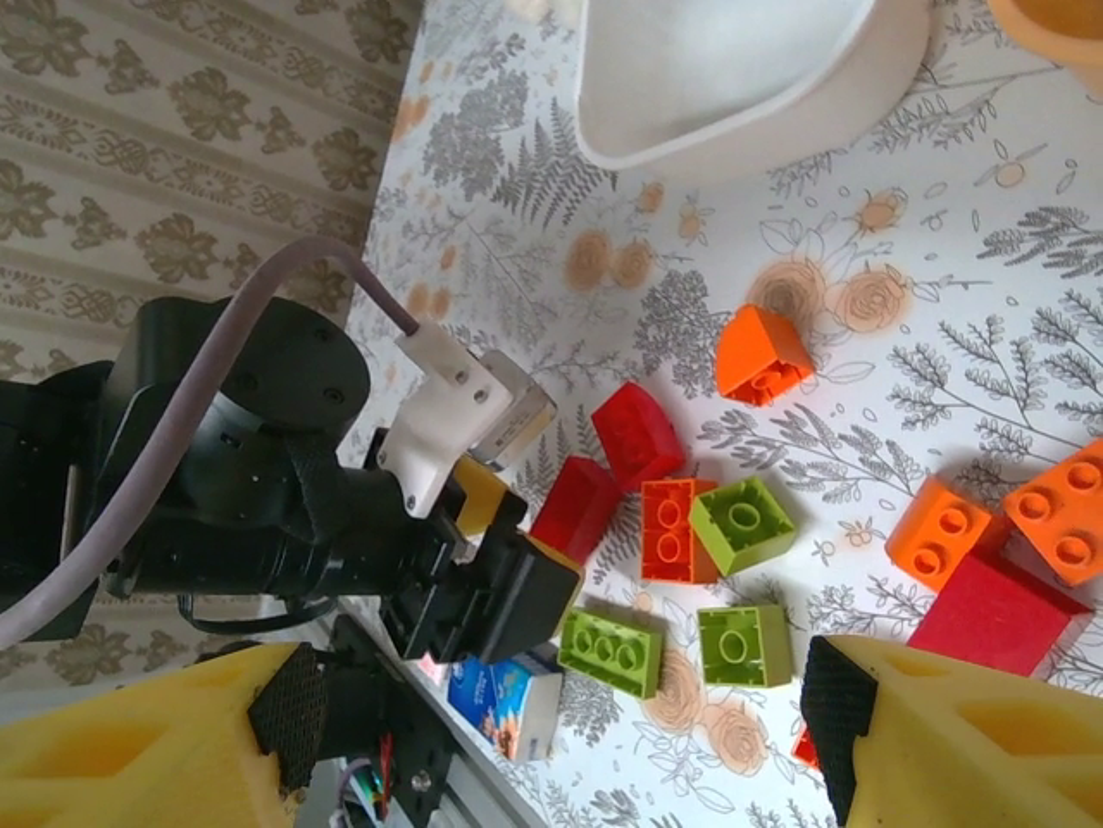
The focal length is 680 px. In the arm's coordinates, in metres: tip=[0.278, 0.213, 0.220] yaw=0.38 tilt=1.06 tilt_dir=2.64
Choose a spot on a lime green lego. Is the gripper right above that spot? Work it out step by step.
Lime green lego: pixel (617, 654)
Where the gripper would land: (993, 633)
Offset right in the picture ≈ -0.178 m
Offset up in the picture ≈ -0.010 m
Picture right, in the arm's axes = (cos(yaw), sin(yaw)) = (cos(0.38), sin(0.38)) = (0.929, 0.371)
Picture up, in the arm's axes = (-sin(yaw), cos(yaw)) = (-0.371, 0.929)
Move = offset right × picture right + offset up × picture up = -0.178 × (0.929, 0.371) + (-0.010) × (-0.371, 0.929) = (-0.162, -0.075) m
Target = tip + move = (0.278, 0.213) + (-0.162, -0.075) = (0.116, 0.138) m
Length of the move = √((-0.162)² + (-0.075)²) = 0.179 m
Lined up (within 0.02 m)? 0.179 ≥ 0.02, so no
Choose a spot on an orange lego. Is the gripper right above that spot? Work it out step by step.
Orange lego: pixel (764, 361)
Where the gripper would land: (993, 633)
Offset right in the picture ≈ -0.064 m
Offset up in the picture ≈ 0.109 m
Picture right, in the arm's axes = (cos(yaw), sin(yaw)) = (cos(0.38), sin(0.38)) = (0.929, 0.371)
Picture up, in the arm's axes = (-sin(yaw), cos(yaw)) = (-0.371, 0.929)
Move = offset right × picture right + offset up × picture up = -0.064 × (0.929, 0.371) + 0.109 × (-0.371, 0.929) = (-0.100, 0.078) m
Target = tip + move = (0.278, 0.213) + (-0.100, 0.078) = (0.178, 0.291) m
Length of the move = √((-0.100)² + 0.078²) = 0.127 m
Lined up (within 0.02 m)? 0.127 ≥ 0.02, so no
